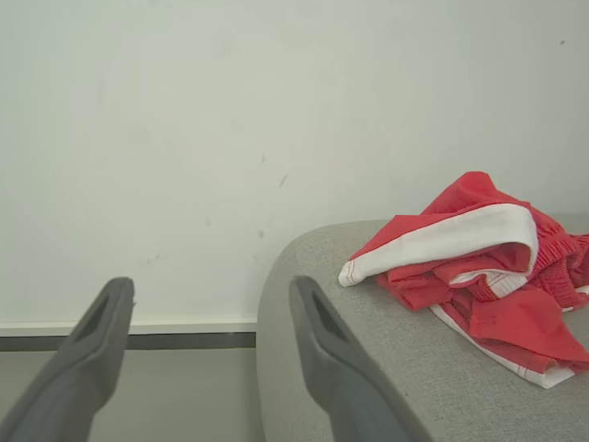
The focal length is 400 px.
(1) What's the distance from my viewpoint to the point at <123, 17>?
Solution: Depth: 51.5 cm.
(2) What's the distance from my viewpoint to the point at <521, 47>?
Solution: Depth: 62.0 cm.
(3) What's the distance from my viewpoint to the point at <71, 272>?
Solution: Depth: 62.9 cm.
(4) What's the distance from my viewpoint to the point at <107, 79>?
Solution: Depth: 53.7 cm.
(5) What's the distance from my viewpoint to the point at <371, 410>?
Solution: Depth: 6.8 cm.
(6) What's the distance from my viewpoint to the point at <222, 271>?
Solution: Depth: 67.9 cm.
